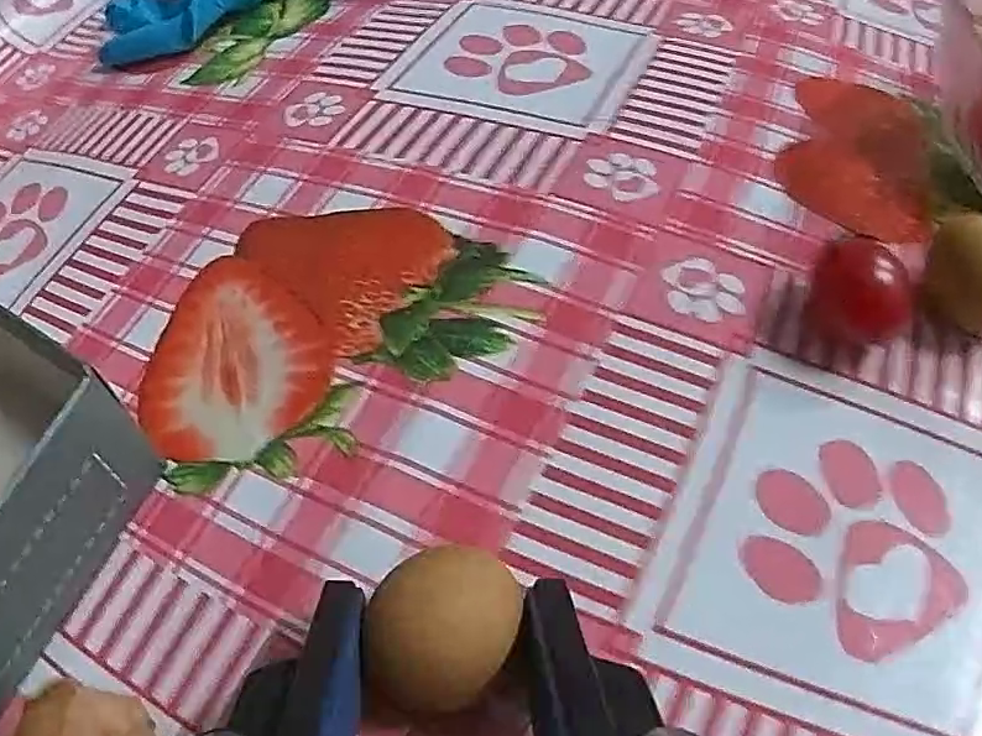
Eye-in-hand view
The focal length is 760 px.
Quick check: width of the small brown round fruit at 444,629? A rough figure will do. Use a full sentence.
The span of the small brown round fruit at 444,629 from edge to edge is 2 cm.
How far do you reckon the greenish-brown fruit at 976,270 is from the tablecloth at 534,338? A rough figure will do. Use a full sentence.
The segment joining the greenish-brown fruit at 976,270 and the tablecloth has a length of 10 cm.
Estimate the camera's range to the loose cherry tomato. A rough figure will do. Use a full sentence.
The distance from the camera to the loose cherry tomato is 14 cm.
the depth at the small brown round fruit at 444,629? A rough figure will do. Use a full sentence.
The small brown round fruit at 444,629 lies at roughly 11 cm from the camera.
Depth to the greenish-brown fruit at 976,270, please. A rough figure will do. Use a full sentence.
In camera coordinates, the greenish-brown fruit at 976,270 has a depth of 13 cm.
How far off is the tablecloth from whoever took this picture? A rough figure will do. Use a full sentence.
Measured from the camera, the tablecloth is 16 cm away.
